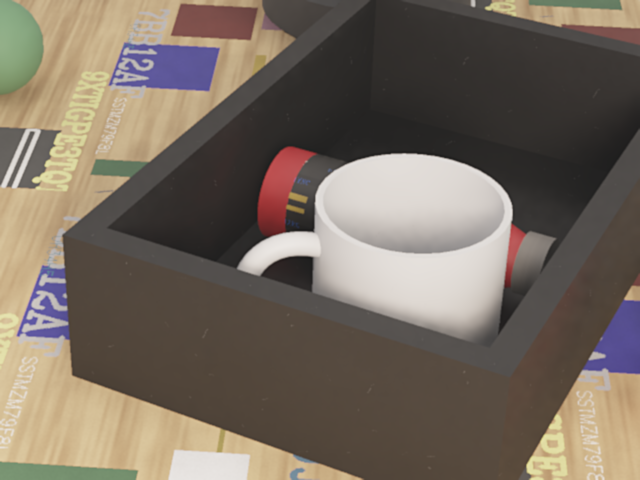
Q: quick check: the spot at pixel (406,334) or the spot at pixel (19,307) closer to cam?
A: the spot at pixel (406,334)
Q: how far away is the spot at pixel (259,187) from the camera in this shot
[cm]
A: around 79.5cm
Q: Find which of the spot at pixel (572,435) and the spot at pixel (240,11) lies farther from the camera.
A: the spot at pixel (240,11)
Q: Is the distance from the camera to the spot at pixel (217,208) smaller than the distance from the camera to the spot at pixel (21,61)?
A: yes
